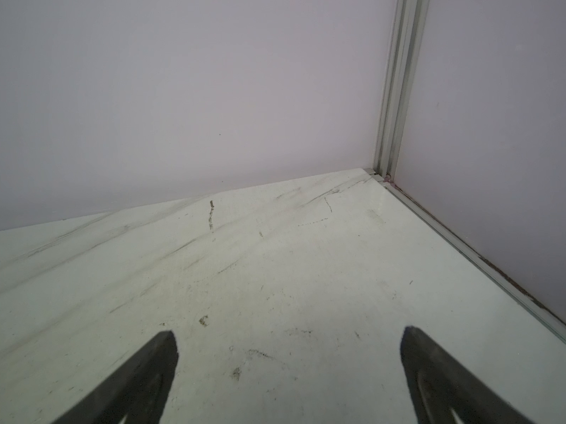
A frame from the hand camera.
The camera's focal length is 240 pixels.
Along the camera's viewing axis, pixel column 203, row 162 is 39.3 cm out.
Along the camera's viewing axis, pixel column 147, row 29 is 29.2 cm out.
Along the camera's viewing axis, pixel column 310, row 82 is 37.1 cm out.
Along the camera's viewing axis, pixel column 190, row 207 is 37.4 cm out.
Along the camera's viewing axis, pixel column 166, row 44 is 30.4 cm out.
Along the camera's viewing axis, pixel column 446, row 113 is 32.4 cm out.
